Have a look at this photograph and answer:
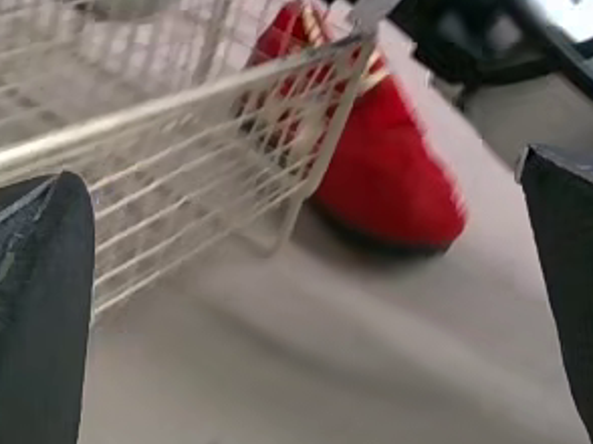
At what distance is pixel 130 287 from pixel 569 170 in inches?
8.57

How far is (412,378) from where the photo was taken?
0.990ft

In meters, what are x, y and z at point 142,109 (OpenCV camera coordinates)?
(-0.039, -0.028, 0.195)

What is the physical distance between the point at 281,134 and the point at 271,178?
25 mm

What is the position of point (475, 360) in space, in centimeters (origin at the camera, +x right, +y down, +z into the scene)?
(6.9, 5.3, 32.3)

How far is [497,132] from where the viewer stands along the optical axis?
0.268 m

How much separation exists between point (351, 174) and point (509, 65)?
0.431ft

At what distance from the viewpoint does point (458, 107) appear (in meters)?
0.271

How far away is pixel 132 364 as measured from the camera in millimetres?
261

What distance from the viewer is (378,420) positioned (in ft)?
0.911

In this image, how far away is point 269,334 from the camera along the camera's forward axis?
29.6 cm

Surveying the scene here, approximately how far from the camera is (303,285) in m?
0.328

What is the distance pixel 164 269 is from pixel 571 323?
0.222 metres

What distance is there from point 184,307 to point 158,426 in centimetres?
5.8

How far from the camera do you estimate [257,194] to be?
34.2 cm

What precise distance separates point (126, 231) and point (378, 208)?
0.135 metres

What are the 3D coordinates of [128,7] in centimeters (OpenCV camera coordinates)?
(-6.1, -7.8, 27.9)

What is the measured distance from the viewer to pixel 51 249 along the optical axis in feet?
0.248
